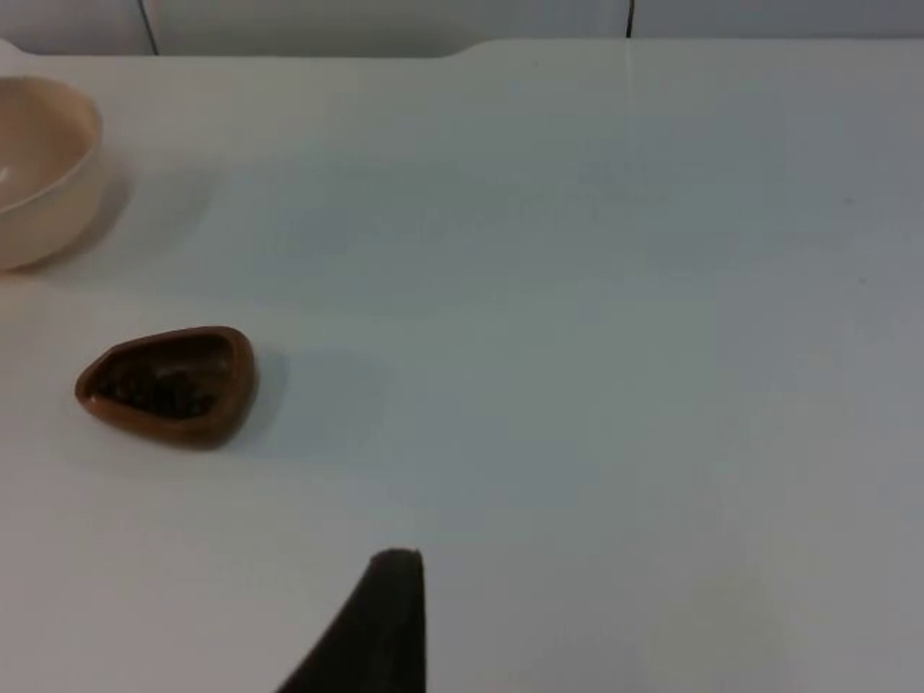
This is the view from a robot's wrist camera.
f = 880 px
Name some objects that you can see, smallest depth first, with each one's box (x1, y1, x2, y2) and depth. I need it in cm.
1. brown wooden bowl: [75, 326, 256, 448]; 49.5 cm
2. beige bowl: [0, 77, 104, 270]; 61.0 cm

